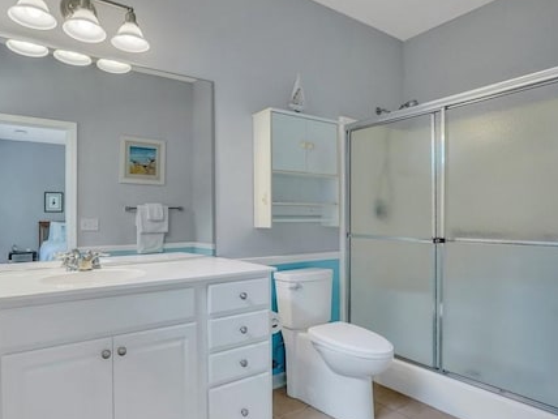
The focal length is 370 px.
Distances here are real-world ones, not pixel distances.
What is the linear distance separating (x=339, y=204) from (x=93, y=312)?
1900mm

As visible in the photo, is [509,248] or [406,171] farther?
[406,171]

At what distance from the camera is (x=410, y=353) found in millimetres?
2524

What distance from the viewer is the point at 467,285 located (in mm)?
2303

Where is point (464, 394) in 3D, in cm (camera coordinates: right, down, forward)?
(101, 103, 213)

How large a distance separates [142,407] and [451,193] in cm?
202

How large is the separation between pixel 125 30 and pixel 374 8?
1.86 meters

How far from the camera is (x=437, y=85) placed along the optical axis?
310 cm

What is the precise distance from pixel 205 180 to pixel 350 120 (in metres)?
1.31

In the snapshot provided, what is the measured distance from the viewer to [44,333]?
1.13 meters

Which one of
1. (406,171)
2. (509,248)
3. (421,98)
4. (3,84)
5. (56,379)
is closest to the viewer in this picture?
(56,379)

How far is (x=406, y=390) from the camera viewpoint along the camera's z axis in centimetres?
240

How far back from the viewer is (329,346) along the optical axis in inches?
78.7

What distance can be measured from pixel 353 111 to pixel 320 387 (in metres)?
1.96

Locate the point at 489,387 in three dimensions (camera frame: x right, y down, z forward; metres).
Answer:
(1.13, 0.97, 2.11)

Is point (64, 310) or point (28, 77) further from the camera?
point (28, 77)

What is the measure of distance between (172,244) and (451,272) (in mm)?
1675

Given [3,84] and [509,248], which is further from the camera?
[509,248]

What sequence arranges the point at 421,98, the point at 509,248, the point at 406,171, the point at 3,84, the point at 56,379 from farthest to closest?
the point at 421,98 → the point at 406,171 → the point at 509,248 → the point at 3,84 → the point at 56,379

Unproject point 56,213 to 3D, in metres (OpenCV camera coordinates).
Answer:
(-1.03, 0.02, 1.62)

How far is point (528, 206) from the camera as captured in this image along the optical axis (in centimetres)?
209

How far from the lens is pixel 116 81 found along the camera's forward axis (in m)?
1.81

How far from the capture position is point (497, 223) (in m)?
2.19
